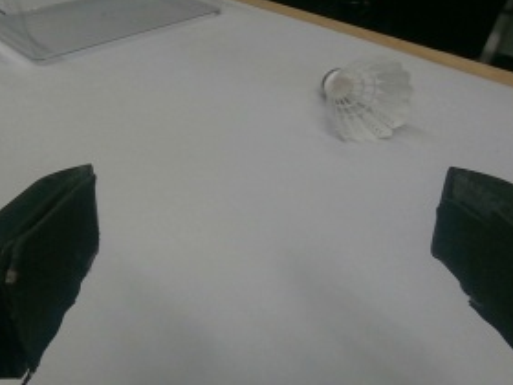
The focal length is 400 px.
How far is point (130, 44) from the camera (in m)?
0.418
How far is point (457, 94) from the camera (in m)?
0.361
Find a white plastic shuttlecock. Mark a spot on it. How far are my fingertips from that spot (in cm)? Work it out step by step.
Where the fingertips would meet: at (256, 187), depth ≈ 11.2 cm
White plastic shuttlecock: at (367, 87), depth ≈ 31.3 cm
Ahead = object depth - fingertip depth = 31.3 - 11.2 = 20.1 cm
Right of the fingertips ≈ 10.3 cm
Down from the fingertips ≈ -6.7 cm
Total distance = sqrt(ahead^2 + right^2 + down^2) = sqrt(20.1^2 + 10.3^2 + (-6.7)^2) = 23.6 cm
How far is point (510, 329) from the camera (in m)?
0.071
